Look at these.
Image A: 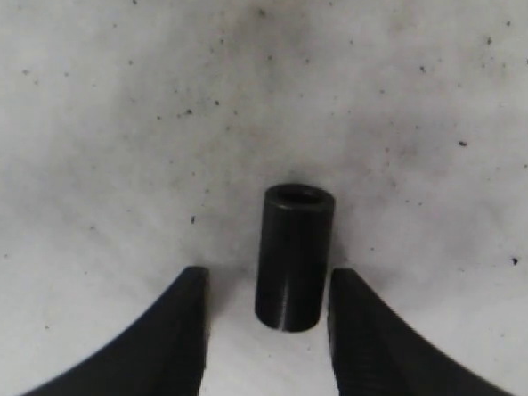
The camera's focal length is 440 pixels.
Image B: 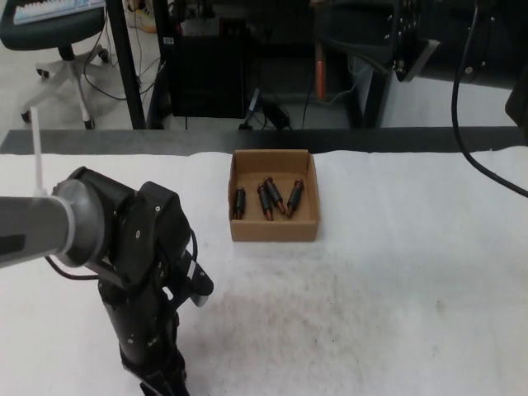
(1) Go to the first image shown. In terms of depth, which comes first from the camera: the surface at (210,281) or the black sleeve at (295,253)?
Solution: Closer: the black sleeve at (295,253)
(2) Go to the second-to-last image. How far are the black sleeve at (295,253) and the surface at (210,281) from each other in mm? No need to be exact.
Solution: Best guess: 35 mm.
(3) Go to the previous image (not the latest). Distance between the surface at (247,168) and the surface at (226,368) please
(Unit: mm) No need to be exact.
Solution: Somewhere around 67 mm.
